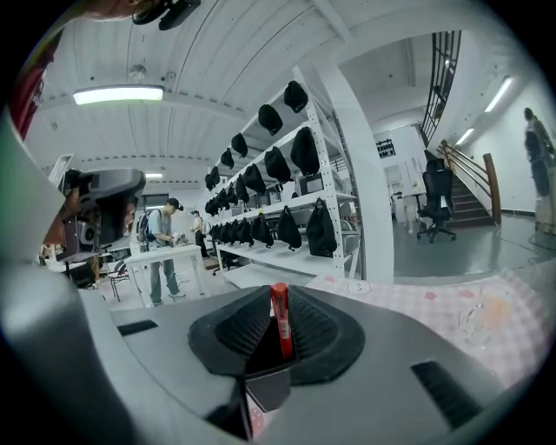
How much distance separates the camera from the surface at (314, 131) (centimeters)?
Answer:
About 62.1 centimeters.
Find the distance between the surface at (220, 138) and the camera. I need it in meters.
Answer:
About 2.470 meters.
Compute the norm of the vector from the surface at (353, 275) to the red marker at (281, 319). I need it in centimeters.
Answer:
About 91.1 centimeters.
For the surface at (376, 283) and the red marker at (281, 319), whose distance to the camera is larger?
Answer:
The surface at (376, 283).
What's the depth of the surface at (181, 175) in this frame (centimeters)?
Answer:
About 369.6 centimeters.
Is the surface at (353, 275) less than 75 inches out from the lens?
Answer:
Yes.
